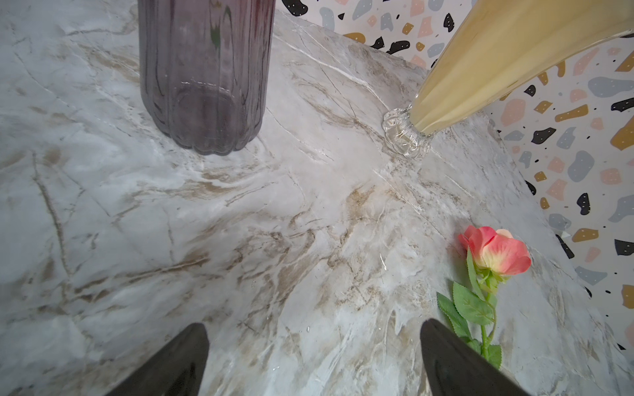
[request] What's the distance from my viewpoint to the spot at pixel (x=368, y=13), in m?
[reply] Approx. 0.434 m
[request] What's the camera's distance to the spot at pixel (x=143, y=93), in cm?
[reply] Approx. 17.7 cm
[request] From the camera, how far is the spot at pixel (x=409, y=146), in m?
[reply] Approx. 0.341 m
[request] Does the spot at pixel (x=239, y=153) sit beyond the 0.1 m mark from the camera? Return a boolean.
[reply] True
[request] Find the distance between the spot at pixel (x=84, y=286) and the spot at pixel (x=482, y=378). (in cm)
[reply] Approx. 21.2 cm
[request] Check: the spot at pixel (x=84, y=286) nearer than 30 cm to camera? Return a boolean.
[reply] True
